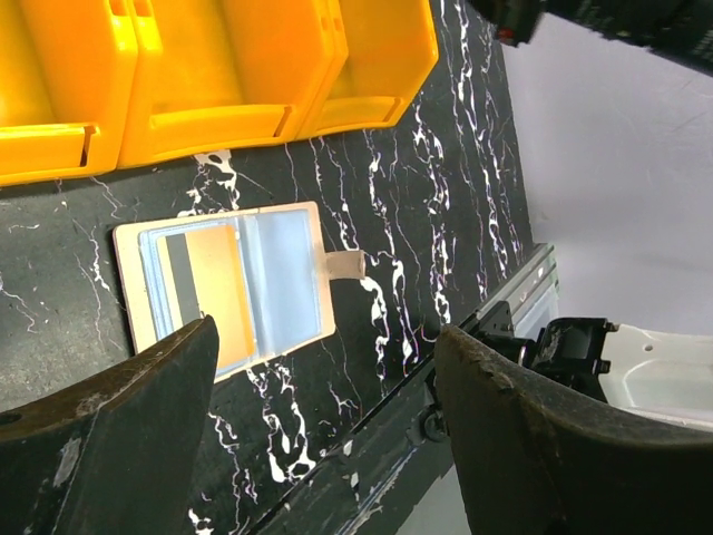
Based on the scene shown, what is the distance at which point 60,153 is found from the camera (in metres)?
0.193

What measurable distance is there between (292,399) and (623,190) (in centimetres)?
55.2

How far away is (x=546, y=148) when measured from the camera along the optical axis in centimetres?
70.3

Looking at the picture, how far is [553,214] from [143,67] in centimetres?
66.6

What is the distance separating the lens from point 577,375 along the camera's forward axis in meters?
0.454

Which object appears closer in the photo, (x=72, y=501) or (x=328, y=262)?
(x=72, y=501)

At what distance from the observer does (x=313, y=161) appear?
1.219 feet

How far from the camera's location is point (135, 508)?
86mm

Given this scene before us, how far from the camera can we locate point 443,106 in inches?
20.71

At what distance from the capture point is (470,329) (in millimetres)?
569

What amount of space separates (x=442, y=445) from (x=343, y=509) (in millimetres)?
159

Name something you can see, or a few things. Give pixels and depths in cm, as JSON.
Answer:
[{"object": "orange card", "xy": [206, 295], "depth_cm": 28.8}]

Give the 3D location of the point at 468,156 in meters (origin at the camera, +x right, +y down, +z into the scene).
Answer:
(0.129, -0.129, 0.568)

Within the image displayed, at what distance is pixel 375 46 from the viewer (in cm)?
35.7

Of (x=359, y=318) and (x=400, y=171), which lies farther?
(x=400, y=171)

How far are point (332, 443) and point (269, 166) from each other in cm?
22.2

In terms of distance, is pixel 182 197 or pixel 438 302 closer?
pixel 182 197

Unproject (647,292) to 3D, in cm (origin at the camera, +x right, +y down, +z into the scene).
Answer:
(41.2, 3.6, 70.0)
